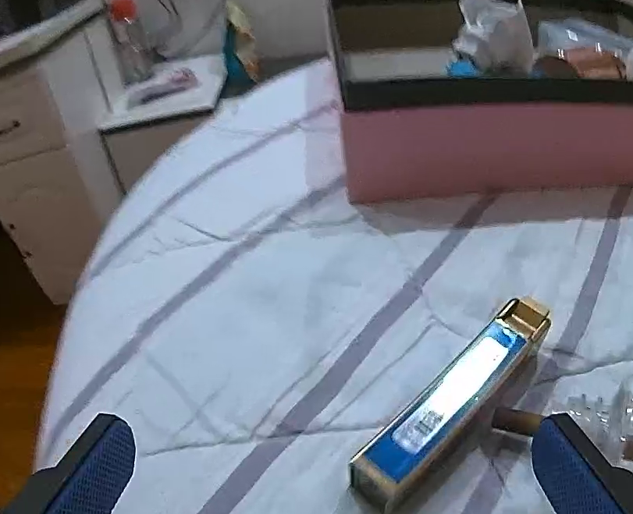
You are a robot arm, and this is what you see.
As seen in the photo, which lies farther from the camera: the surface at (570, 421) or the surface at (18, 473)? the surface at (18, 473)
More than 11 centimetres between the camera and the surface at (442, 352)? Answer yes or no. yes
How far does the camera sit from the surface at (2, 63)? 76.7 centimetres
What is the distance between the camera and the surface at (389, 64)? 35.1 centimetres
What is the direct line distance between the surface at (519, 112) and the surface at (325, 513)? 17.6 centimetres
